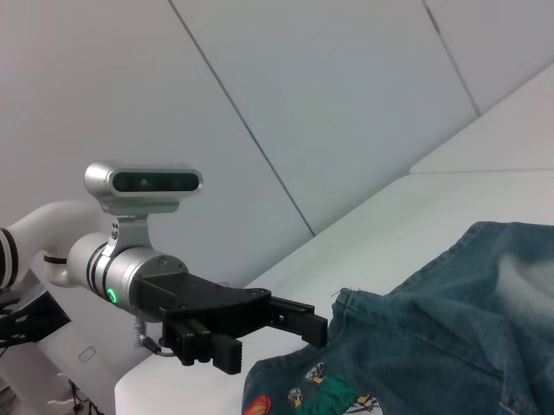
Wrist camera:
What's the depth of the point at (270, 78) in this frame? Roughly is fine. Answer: 86 cm.
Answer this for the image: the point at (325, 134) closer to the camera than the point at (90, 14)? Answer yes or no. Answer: No.
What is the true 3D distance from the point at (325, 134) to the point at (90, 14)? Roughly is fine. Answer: 40 cm.
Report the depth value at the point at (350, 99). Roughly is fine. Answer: 90 cm.
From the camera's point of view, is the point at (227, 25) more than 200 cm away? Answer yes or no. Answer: No.
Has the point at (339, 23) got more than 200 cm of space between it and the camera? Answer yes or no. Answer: No.
